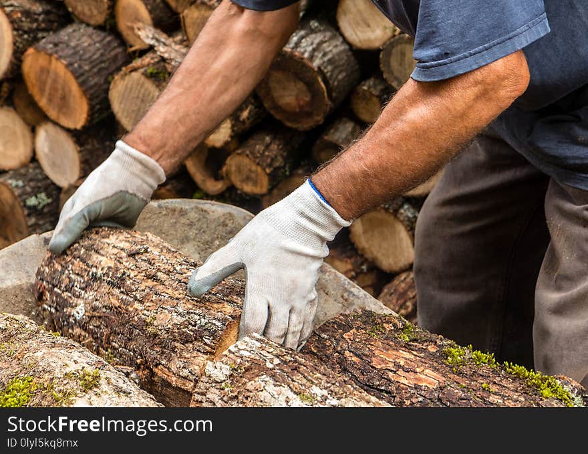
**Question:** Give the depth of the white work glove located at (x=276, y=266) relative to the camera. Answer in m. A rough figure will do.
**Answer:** 1.13 m.

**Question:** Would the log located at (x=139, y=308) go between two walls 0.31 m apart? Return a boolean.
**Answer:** True

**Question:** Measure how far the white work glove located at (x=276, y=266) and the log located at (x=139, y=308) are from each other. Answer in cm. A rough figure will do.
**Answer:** 19 cm.

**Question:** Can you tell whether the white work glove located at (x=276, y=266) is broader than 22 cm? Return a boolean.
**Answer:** False

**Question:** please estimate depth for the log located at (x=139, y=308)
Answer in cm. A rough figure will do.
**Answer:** 117 cm.

